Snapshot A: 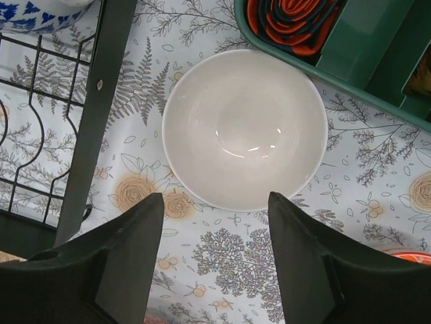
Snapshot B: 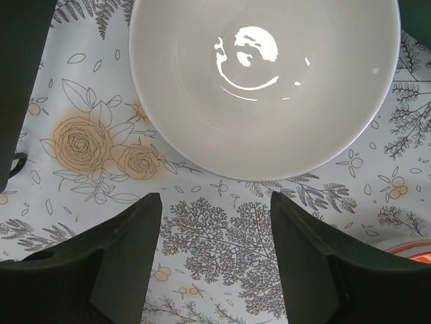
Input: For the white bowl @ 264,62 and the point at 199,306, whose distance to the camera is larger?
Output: Looks like the point at 199,306.
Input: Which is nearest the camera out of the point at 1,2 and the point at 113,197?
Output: It looks like the point at 1,2 is nearer.
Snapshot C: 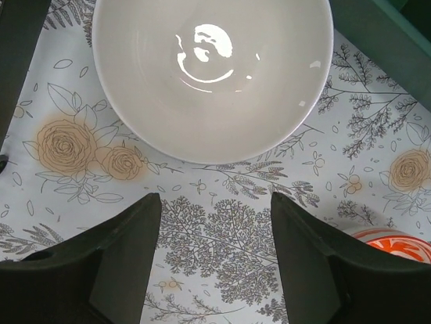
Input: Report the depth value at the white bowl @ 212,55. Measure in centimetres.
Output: Roughly 20.9cm from the viewpoint.
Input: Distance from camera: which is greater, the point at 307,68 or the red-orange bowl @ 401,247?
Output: It would be the red-orange bowl @ 401,247.
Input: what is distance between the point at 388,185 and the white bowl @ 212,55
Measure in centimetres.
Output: My estimate is 18.8cm.
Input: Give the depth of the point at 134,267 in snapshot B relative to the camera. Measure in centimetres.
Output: The depth is 10.3cm.
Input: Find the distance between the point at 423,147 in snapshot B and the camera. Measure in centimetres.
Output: Roughly 21.5cm.
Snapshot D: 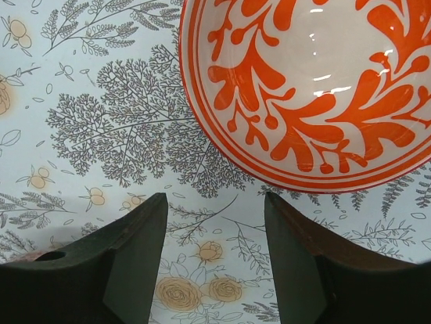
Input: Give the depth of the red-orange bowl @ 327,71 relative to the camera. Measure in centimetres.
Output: I'd say 15.1cm.
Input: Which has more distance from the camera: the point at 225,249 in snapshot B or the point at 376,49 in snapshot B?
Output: I think the point at 225,249 in snapshot B.
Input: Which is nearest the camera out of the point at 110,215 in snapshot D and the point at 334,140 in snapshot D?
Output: The closer one is the point at 334,140 in snapshot D.
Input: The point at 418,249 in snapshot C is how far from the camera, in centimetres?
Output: 22.1cm, roughly.
